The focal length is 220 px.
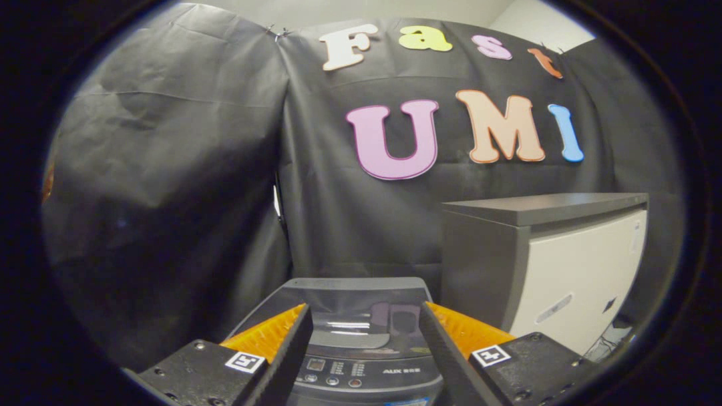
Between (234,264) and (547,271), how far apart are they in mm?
575

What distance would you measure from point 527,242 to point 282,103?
628 millimetres

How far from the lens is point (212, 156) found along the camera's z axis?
0.384m

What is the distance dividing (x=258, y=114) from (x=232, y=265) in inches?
17.10

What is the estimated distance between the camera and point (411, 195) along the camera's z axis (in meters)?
0.491

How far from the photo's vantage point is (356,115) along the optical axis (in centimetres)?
50.0

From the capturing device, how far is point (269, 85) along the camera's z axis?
19.51 inches

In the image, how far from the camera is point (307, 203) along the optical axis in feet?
1.725

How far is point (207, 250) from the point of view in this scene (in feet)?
1.240

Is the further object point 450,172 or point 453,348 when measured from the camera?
point 450,172

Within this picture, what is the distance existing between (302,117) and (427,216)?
0.425 meters

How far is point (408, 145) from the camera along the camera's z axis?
0.483 metres

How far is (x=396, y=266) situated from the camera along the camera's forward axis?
19.43 inches

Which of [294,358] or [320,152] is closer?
[294,358]

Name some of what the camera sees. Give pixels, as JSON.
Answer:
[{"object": "grey-and-white cabinet", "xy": [556, 268]}, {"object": "small grey top-loading washing machine", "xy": [362, 368]}]

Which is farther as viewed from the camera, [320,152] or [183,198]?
[320,152]

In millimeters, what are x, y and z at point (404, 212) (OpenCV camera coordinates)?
(99, 23, 495)

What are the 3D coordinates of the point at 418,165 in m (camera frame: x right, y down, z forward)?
(0.130, -0.098, 0.481)
